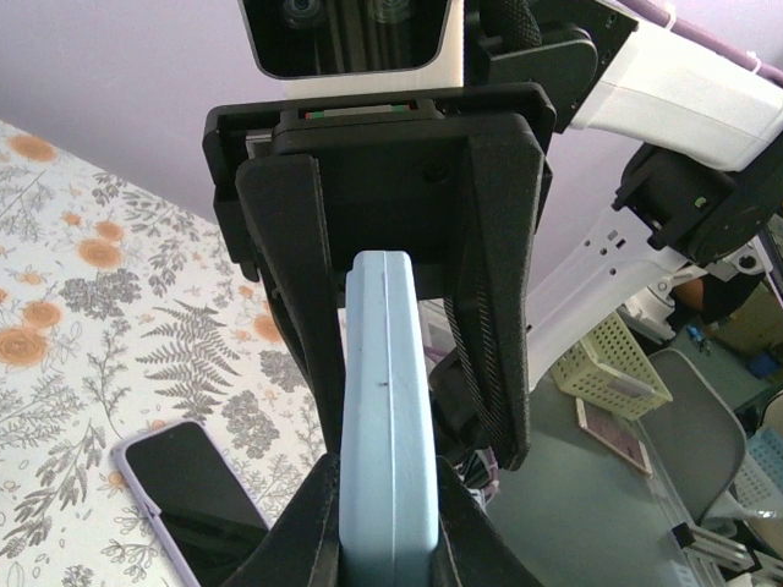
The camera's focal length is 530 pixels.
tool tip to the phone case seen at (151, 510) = 35.8 centimetres
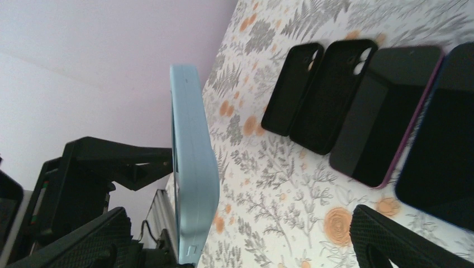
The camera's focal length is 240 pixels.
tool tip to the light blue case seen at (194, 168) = 3.1 centimetres
